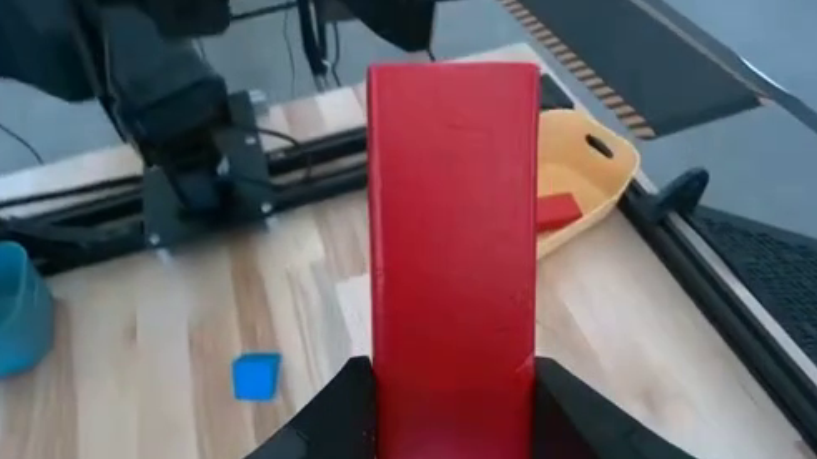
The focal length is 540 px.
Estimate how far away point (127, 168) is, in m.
0.591
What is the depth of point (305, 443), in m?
0.069
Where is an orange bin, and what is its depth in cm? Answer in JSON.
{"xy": [586, 165], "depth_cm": 50.5}
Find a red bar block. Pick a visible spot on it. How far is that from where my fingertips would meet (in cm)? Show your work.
Where the fingertips would meet: pixel (436, 386), depth ~ 10.9 cm
Red bar block: pixel (451, 255), depth ~ 9.7 cm
Ahead = object depth - fingertip depth = 9.7 - 10.9 = -1.2 cm
Right of the fingertips ~ 0.2 cm
Down from the fingertips ~ -2.6 cm
Total distance = sqrt(ahead**2 + right**2 + down**2) = sqrt((-1.2)**2 + 0.2**2 + (-2.6)**2) = 2.9 cm
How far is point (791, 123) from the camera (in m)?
1.791
